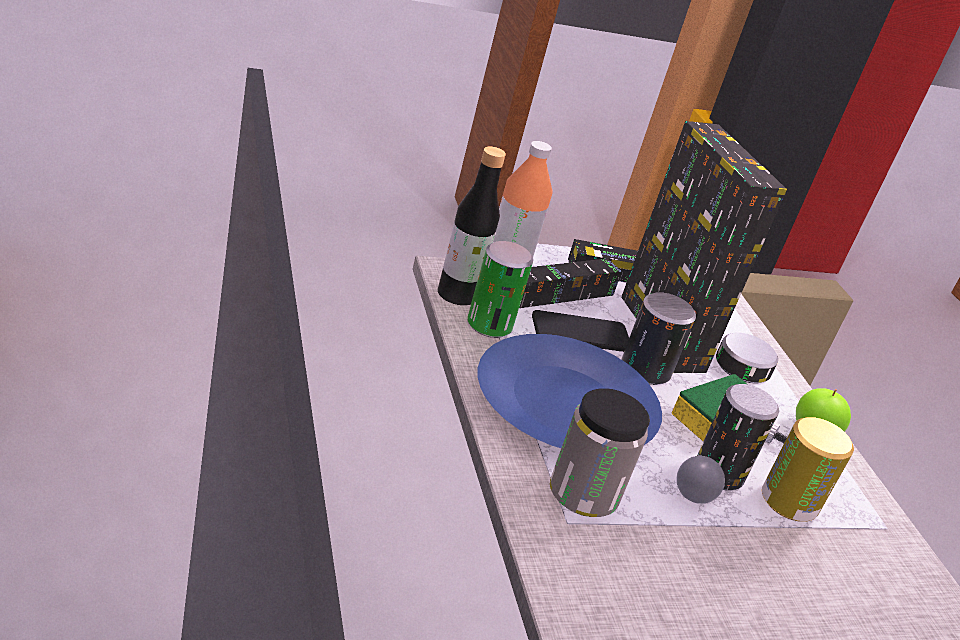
### Report the depth value at the bottle near column 472, row 231.
Somewhere near 144cm.

### How far does the bottle near column 472, row 231 sit from the can near column 807, row 469?
My estimate is 54cm.

### Compute the depth of the surface at column 525, row 210 in camera coordinates.
About 150cm.

### What distance is the can near column 807, row 469 from the camera at?
About 123cm.

### Could you work out the distance between the surface at column 525, row 210 and the box near column 705, row 235?
Close to 26cm.

### How far is the surface at column 715, row 255 from me, looking through this camera?
It's roughly 139cm from the lens.

### What distance is the box near column 705, row 235 from the camera at?
Somewhere near 141cm.

### How far is the surface at column 797, row 436 from where the picture was taken?
About 123cm from the camera.

